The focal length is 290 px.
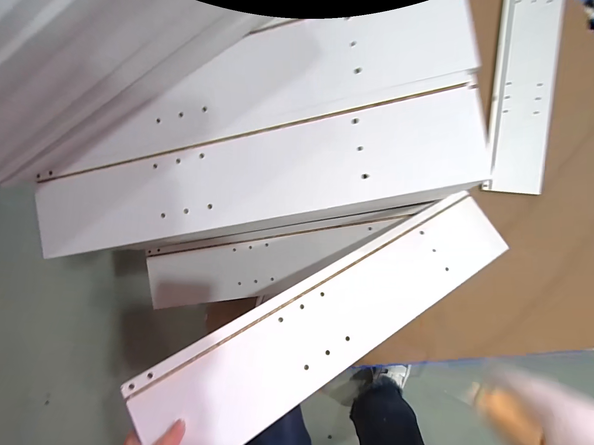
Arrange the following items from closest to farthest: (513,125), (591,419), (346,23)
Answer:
(591,419)
(346,23)
(513,125)

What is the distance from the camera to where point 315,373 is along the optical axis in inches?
13.72

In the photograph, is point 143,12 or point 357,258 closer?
point 143,12

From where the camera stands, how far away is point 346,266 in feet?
1.33

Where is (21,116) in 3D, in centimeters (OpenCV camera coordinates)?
(-27.1, -10.4, 28.2)

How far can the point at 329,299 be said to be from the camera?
38.3cm

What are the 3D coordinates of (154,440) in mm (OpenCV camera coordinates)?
(-149, 228, 298)

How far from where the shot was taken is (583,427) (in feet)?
0.72

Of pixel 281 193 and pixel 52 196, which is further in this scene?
pixel 52 196

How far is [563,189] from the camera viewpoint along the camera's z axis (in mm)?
639

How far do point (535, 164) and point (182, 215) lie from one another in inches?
29.54

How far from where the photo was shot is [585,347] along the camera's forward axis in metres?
0.65

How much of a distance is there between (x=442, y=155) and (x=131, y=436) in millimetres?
446

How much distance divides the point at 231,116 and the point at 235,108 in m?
0.01

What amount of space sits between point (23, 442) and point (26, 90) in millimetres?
1361

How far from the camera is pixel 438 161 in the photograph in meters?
0.32

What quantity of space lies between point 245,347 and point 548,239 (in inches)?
28.48

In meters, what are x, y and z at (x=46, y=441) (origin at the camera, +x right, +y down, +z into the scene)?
(-0.909, 0.794, 1.036)

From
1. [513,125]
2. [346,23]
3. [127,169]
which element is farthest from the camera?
[513,125]

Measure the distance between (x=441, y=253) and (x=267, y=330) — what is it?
0.28 meters

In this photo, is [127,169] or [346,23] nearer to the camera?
[346,23]

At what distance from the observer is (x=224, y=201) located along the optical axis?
354 mm

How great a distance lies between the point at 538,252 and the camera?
2.186ft
